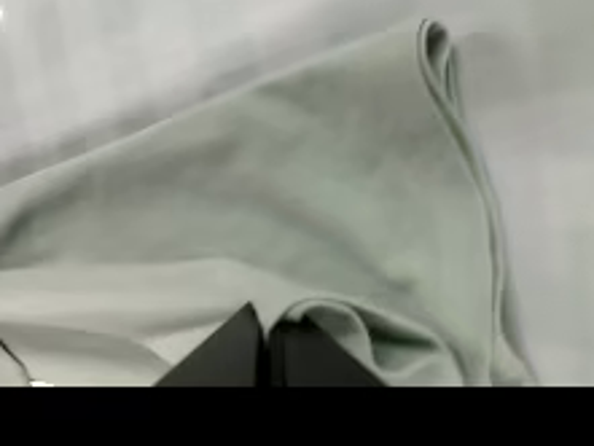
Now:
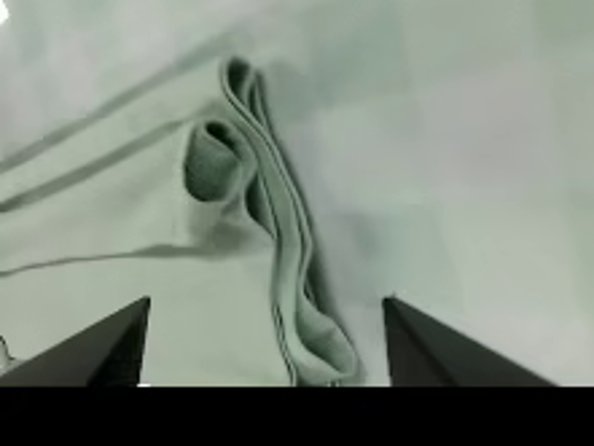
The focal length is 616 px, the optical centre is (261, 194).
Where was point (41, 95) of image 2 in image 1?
[104, 80]
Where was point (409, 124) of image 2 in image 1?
out of view
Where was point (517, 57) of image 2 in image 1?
out of view
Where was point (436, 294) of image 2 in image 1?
out of view
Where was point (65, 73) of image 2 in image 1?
[140, 56]
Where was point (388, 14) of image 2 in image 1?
out of view
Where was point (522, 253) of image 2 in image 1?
out of view
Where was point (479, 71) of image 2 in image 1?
out of view
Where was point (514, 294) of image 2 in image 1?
out of view
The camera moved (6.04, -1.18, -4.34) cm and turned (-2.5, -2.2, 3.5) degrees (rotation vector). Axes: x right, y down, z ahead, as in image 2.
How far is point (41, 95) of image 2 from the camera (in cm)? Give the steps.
In image 1: (104, 80)
Lens distortion: small
Without the rotation = (104, 80) rotated by (2.5, 2.2, -3.5) degrees = (120, 62)
Shift in x = 120 − 41 = 79 px
Pixels from centre = 120 − 261 = -141 px
Depth = (focal length × move right − pixels from centre × move ahead) ÷ shift = (616 × 6.04 − (-141) × (-4.34)) ÷ 79 = (3720.64 − 611.94) ÷ 79 = 3108.7 ÷ 79 = 39.4 cm
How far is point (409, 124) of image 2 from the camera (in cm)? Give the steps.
In image 1: out of view, so can't triangulate
Estimated depth ≈ 20.7 cm
